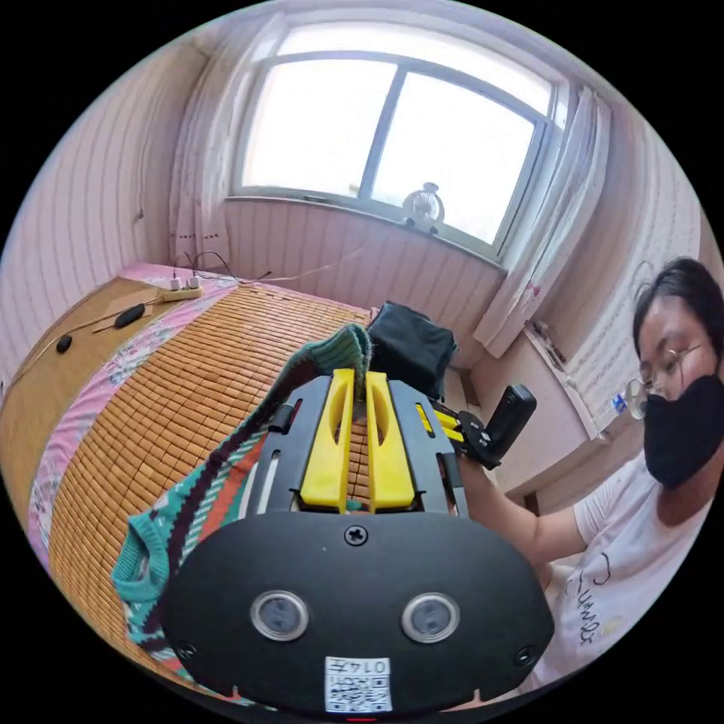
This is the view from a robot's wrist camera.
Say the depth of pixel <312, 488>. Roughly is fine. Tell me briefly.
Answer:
Close to 6 centimetres.
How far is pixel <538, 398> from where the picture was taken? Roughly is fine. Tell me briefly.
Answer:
About 126 centimetres.
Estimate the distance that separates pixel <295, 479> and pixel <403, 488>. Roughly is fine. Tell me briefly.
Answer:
Roughly 4 centimetres.
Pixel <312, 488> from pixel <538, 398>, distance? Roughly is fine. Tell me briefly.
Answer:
Around 179 centimetres, point to point.
